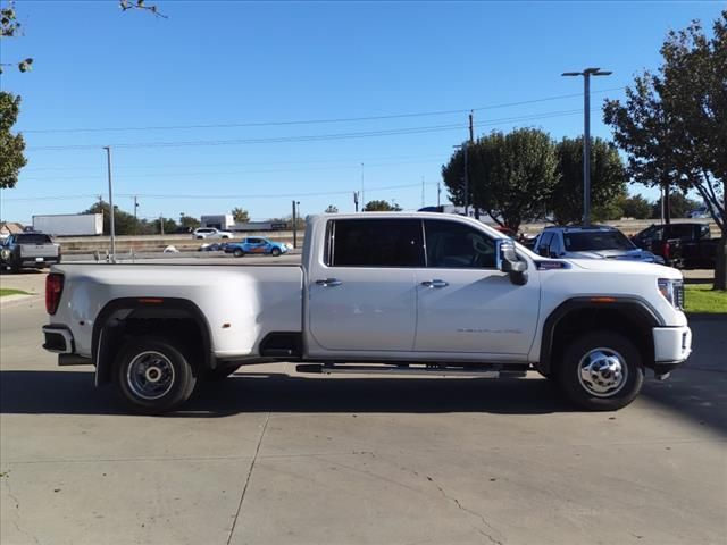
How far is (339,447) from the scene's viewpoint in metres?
5.38

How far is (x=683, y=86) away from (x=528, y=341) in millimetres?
11497

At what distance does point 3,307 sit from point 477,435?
1523 cm

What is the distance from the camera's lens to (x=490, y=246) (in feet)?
20.7

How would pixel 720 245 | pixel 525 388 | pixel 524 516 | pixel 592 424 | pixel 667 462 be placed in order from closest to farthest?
pixel 524 516 → pixel 667 462 → pixel 592 424 → pixel 525 388 → pixel 720 245

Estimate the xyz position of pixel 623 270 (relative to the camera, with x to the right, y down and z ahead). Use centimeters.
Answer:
(239, -2, 619)

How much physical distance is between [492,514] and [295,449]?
6.02 feet

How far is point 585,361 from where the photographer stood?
20.5 ft

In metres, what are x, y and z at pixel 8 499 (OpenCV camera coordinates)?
(-2.35, 1.50, 4.46)

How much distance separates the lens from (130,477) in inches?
189

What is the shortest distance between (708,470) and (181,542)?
364 cm

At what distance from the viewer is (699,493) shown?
4.42 m

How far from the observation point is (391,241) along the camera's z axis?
641 cm

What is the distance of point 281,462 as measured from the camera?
16.6 feet

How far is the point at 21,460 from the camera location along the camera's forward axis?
5.20m

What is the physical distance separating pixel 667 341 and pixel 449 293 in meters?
2.03

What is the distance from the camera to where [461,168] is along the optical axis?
49.7 m

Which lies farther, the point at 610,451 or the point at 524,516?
the point at 610,451

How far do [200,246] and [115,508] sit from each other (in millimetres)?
67435

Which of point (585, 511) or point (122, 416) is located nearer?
point (585, 511)

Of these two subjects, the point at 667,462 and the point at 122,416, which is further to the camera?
the point at 122,416

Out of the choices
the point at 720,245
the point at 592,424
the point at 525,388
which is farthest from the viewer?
the point at 720,245

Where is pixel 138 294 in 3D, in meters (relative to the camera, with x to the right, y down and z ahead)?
(-2.09, 0.21, 6.24)
